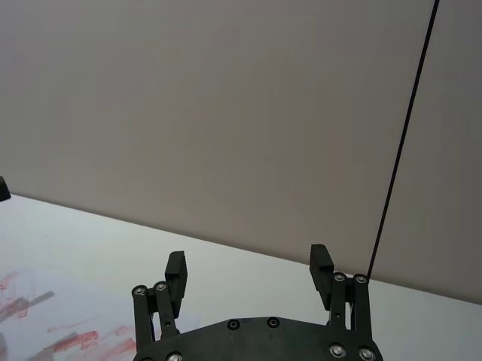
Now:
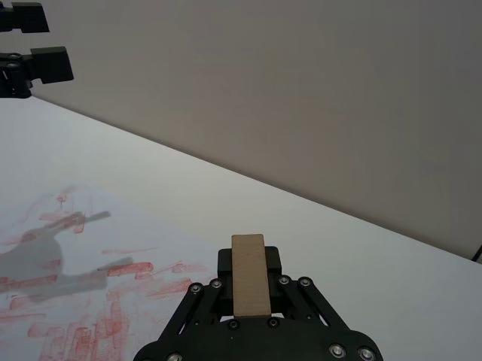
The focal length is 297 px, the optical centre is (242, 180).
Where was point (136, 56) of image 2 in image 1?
[68, 141]
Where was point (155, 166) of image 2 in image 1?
[95, 238]
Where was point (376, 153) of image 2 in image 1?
[279, 201]
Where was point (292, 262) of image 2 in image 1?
[220, 306]
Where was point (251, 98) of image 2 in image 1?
[174, 169]
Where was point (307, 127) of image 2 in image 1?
[223, 187]
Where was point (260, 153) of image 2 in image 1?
[189, 212]
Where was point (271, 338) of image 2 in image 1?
on the gripper
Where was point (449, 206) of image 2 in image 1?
[340, 235]
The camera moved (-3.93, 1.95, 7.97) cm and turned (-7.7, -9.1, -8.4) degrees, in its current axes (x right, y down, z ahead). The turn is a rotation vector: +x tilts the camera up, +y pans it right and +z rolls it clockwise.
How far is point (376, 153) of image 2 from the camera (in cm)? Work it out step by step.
Match in image 1: (279, 201)
Lens distortion: small
Without the rotation = (279, 201) rotated by (7.7, 9.1, 8.4) degrees = (327, 170)
Disparity in x = 327 - 376 = -49 px
Pixels from centre = 327 - 242 = 85 px
Depth = (focal length × move right - pixels from centre × move ahead) / disparity = (297 × (-3.93) - 85 × 7.97) / (-49) = (-1167.21 - 677.45) / (-49) = -1844.66 / (-49) = 37.6 cm
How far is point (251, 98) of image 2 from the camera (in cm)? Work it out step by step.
Match in image 1: (174, 169)
Lens distortion: small
Without the rotation = (174, 169) rotated by (7.7, 9.1, 8.4) degrees = (227, 123)
Disparity in y = 123 - 98 = 25 px
Pixels from centre = 123 - 180 = -57 px
Depth = (focal length × move down - pixels from centre × move ahead) / disparity = (297 × 1.95 - (-57) × 7.97) / 25 = (579.15 - (-454.29)) / 25 = 1033.44 / 25 = 41.3 cm
